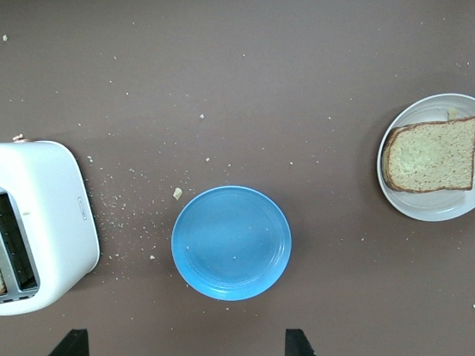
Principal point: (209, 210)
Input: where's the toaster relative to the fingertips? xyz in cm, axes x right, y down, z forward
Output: (-21.4, -9.3, 23.6)
